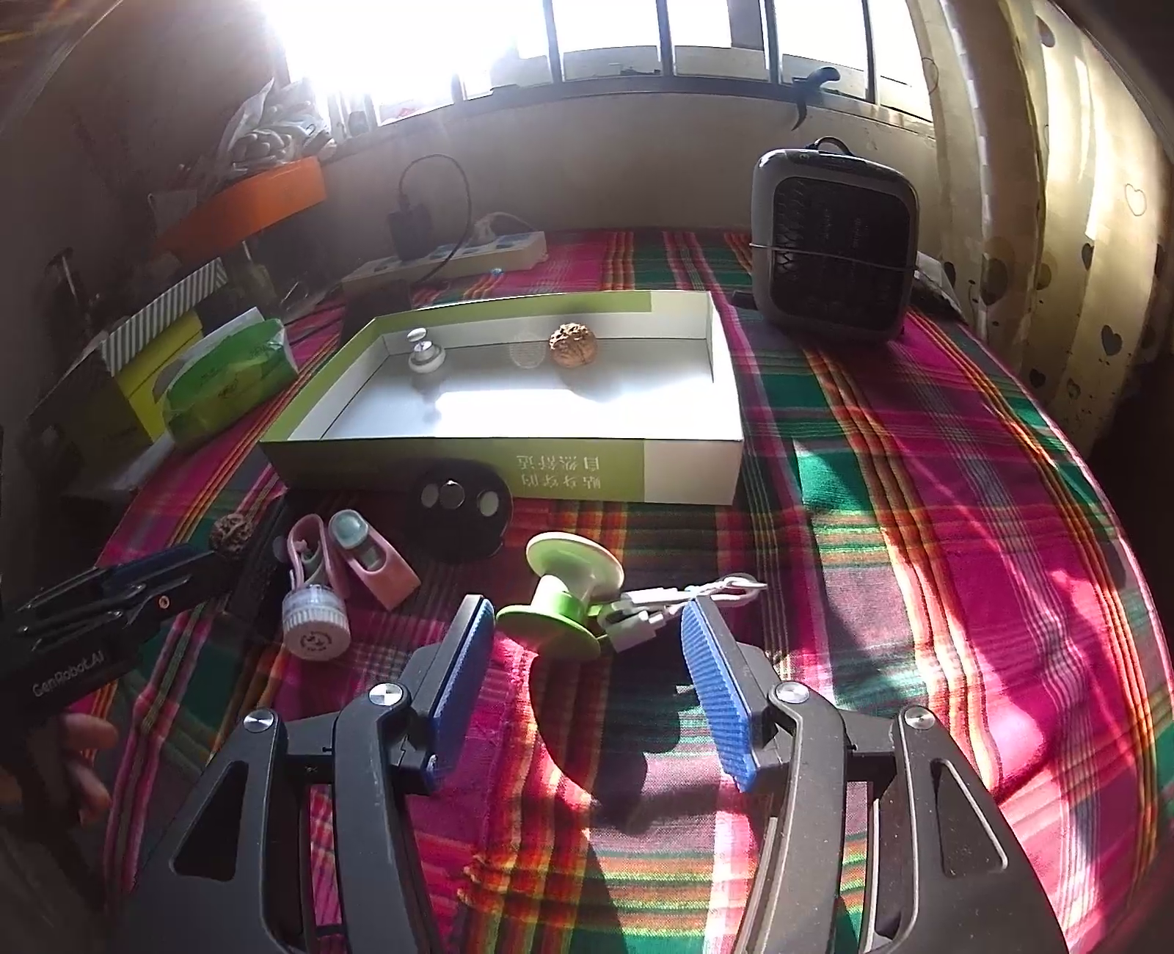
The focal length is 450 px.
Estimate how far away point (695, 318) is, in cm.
26.2
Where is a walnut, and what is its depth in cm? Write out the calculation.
Location: (573, 344)
Edges: (550, 351), (596, 339)
Size in the image = √((596 - 550)² + (351 - 339)²) = 48 px
Real size ≈ 2.7 cm
Depth = focal length · real size / size in the image = 450 · 2.7 / 48 = 25.3 cm
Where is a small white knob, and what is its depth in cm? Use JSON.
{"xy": [425, 358], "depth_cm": 27.2}
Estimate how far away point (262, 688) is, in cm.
13.7
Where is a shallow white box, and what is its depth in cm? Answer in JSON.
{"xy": [682, 470], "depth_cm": 16.8}
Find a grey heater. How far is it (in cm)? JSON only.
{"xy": [833, 249], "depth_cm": 22.3}
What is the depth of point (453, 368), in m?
0.279
